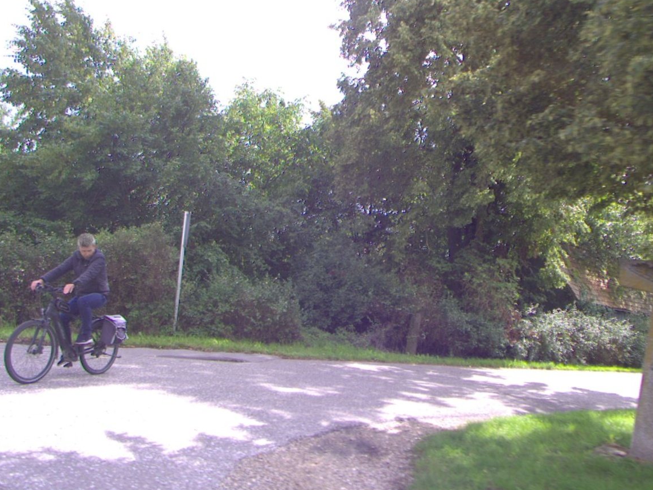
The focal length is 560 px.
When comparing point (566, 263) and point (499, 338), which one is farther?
point (566, 263)

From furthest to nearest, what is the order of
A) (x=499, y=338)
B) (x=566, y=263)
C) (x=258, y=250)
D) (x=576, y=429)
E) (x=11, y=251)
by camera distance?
(x=566, y=263), (x=258, y=250), (x=499, y=338), (x=11, y=251), (x=576, y=429)

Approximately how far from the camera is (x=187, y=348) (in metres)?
11.0

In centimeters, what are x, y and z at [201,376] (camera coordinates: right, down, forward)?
(-188, 192, 842)

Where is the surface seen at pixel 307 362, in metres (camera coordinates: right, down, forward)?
(-0.38, 2.33, 11.42)

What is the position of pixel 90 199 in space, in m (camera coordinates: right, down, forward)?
(-7.17, -1.31, 17.55)

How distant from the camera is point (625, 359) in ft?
64.0

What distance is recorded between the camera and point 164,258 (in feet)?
41.0

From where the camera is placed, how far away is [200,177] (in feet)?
48.3

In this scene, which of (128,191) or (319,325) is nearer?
(319,325)

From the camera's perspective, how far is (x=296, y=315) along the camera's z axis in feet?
45.5

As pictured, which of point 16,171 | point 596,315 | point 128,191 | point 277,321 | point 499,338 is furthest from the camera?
point 596,315

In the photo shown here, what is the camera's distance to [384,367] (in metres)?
12.0

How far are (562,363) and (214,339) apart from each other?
1105 centimetres

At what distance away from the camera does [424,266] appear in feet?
69.2

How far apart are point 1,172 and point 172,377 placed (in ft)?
31.8

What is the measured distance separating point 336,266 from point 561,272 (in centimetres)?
836

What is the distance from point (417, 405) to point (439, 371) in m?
4.52

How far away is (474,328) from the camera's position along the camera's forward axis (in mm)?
15497

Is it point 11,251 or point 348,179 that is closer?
point 11,251

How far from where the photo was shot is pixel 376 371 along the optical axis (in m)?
11.3

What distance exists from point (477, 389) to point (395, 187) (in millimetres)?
9418

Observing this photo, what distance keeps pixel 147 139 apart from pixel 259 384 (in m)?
9.69
